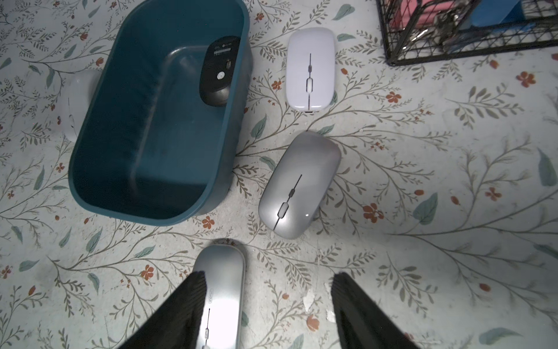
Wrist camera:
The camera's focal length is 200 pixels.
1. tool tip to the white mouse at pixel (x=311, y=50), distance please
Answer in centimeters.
Approximately 23.5 centimeters.
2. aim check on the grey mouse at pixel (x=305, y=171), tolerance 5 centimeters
Yes.
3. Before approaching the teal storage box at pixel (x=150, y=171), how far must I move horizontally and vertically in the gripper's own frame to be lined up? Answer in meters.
Left 0.160 meters, then down 0.025 meters.
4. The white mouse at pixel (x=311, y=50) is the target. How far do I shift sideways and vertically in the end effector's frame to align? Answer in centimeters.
Right 4.4 centimeters, then up 10.5 centimeters.
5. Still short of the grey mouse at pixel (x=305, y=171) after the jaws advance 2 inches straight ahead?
Yes.
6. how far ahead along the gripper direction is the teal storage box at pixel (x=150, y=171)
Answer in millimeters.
Approximately 164 millimeters.
